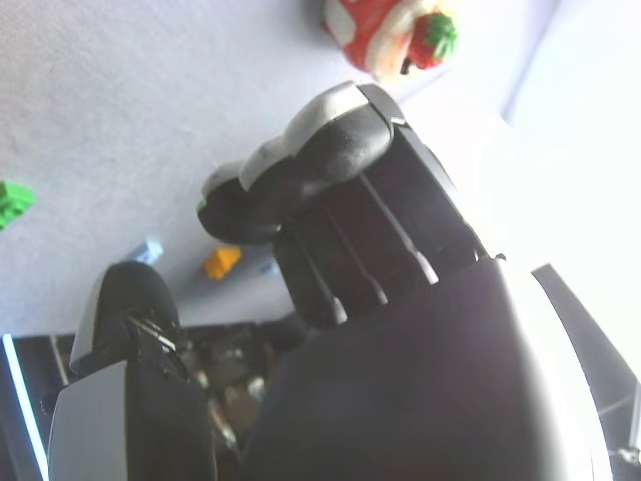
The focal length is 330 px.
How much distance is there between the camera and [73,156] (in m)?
0.190

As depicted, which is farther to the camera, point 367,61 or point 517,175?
point 517,175

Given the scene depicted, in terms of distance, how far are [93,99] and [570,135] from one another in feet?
1.492

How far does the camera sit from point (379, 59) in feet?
0.577

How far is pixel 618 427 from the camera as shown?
0.533 metres

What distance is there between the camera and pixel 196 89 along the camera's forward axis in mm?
193

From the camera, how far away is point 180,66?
0.177m

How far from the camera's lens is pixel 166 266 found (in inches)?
13.85

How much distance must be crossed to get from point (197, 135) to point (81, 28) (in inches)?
3.43

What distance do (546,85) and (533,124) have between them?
0.218 ft

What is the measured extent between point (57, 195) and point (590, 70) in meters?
0.453

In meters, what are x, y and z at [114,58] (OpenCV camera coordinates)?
(-0.110, -0.095, 0.156)

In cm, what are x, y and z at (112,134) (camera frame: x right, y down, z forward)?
(-13.4, -7.1, 19.0)

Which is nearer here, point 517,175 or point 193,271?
point 517,175

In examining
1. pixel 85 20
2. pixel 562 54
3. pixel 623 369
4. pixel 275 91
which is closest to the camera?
pixel 85 20

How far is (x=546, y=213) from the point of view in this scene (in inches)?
10.57

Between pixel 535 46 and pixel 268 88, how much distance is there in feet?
1.001

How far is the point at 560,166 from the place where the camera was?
433mm

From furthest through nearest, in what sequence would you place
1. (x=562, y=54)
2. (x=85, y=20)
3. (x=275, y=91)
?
(x=562, y=54), (x=275, y=91), (x=85, y=20)

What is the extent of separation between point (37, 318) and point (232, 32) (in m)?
0.326

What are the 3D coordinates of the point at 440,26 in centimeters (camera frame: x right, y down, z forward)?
(4.7, -11.2, 16.0)

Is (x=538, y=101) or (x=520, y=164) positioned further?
(x=538, y=101)

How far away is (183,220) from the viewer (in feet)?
0.979
